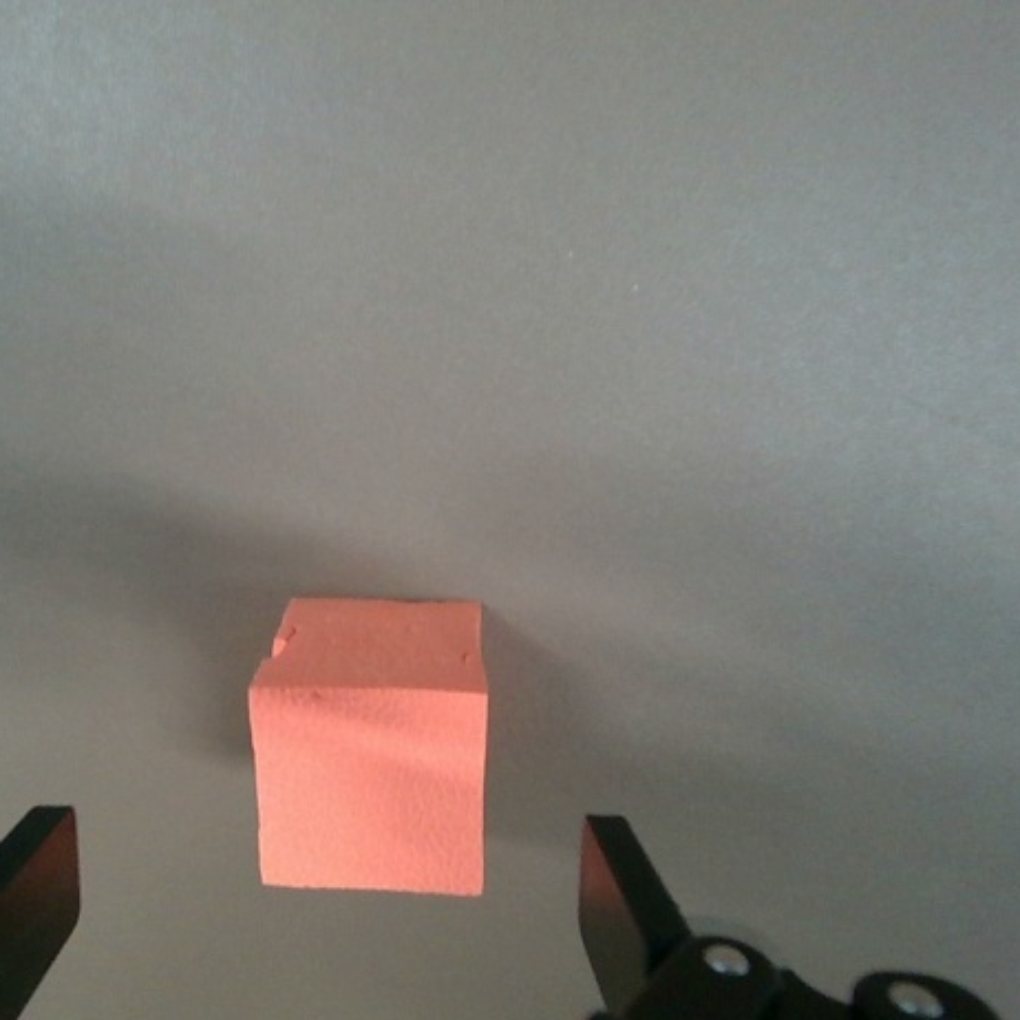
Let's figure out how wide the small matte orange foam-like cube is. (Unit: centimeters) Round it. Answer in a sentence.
To fit around the small matte orange foam-like cube, the fingers should spread 6 centimeters.
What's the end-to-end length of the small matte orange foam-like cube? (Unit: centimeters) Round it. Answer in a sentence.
Taking its longest dimension, the small matte orange foam-like cube measures about 8 centimeters.
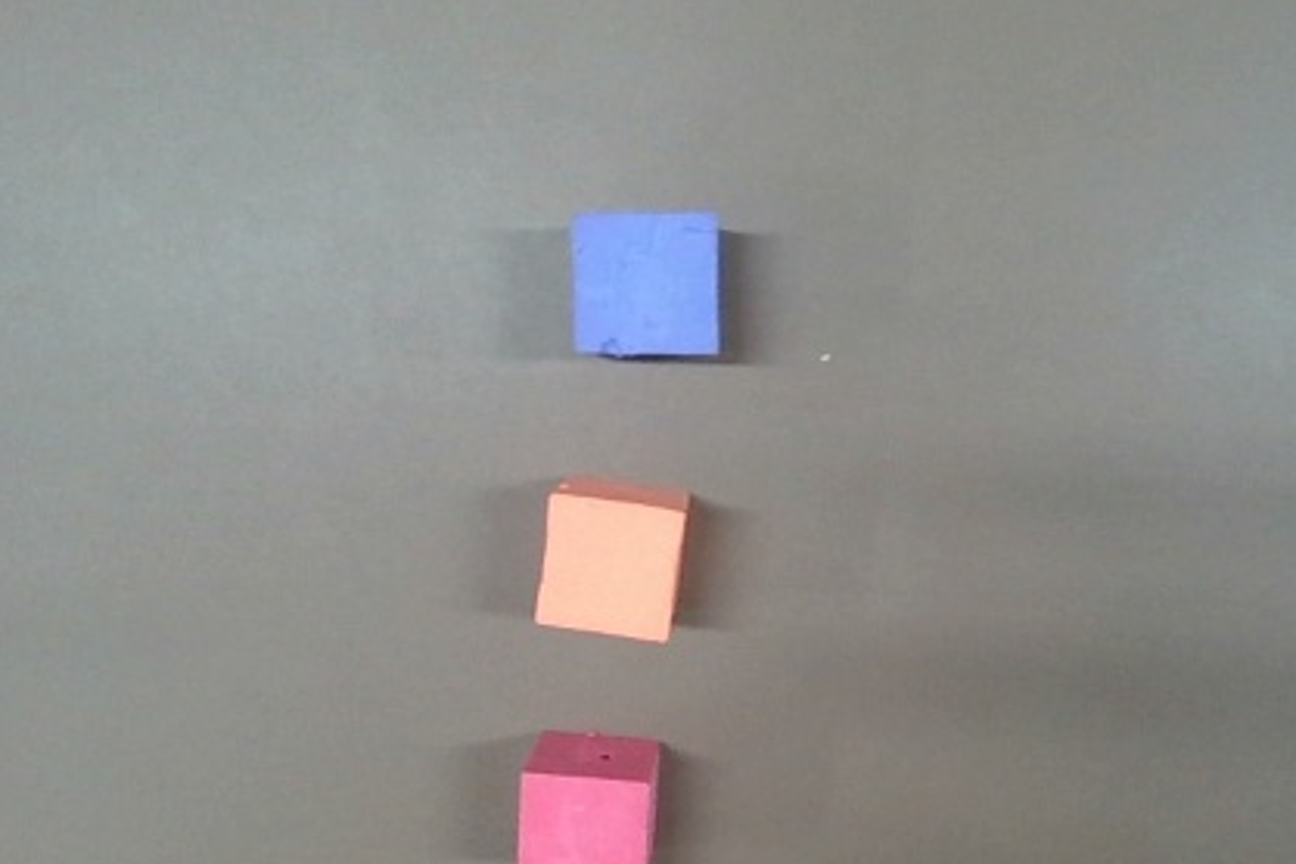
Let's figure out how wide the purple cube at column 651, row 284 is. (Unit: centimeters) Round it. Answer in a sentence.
To fit around the purple cube at column 651, row 284, the fingers should spread 6 centimeters.
